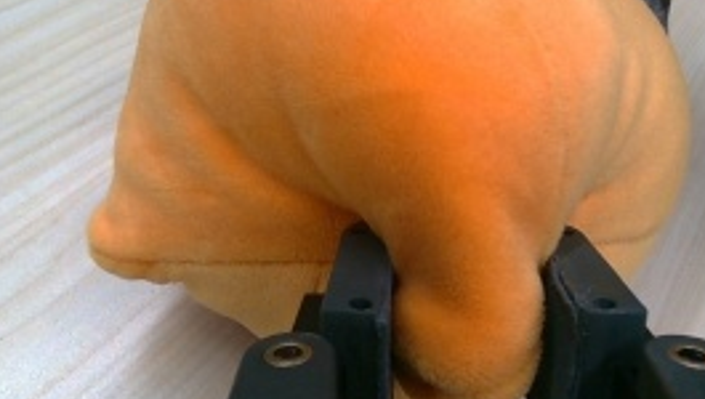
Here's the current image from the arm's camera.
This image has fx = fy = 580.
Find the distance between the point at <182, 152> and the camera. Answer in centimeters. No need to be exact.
10 cm
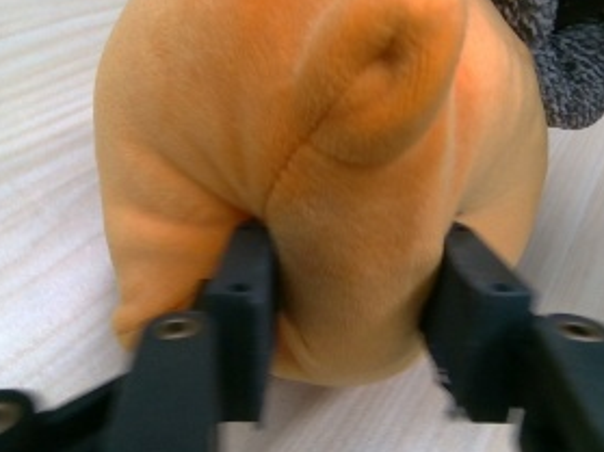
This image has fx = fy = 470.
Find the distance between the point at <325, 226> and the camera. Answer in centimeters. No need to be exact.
8 cm
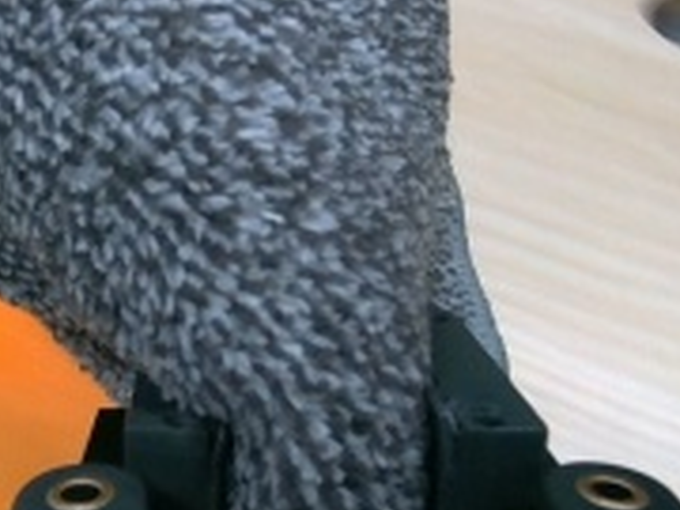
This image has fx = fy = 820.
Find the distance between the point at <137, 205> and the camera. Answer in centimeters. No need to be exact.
7 cm
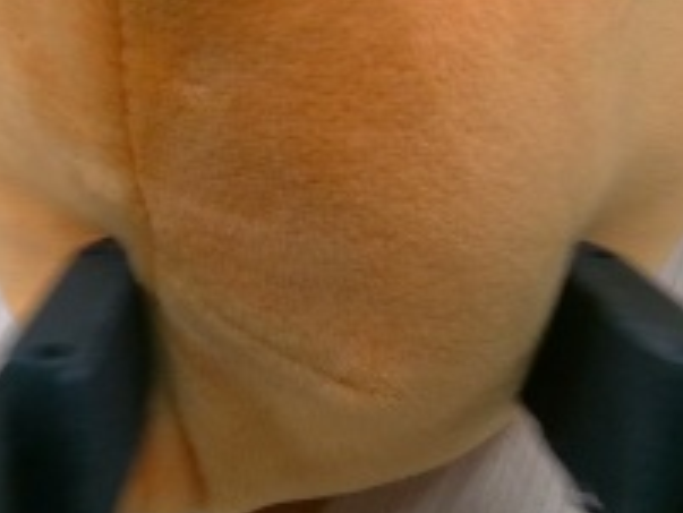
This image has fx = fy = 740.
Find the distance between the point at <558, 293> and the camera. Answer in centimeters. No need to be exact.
9 cm
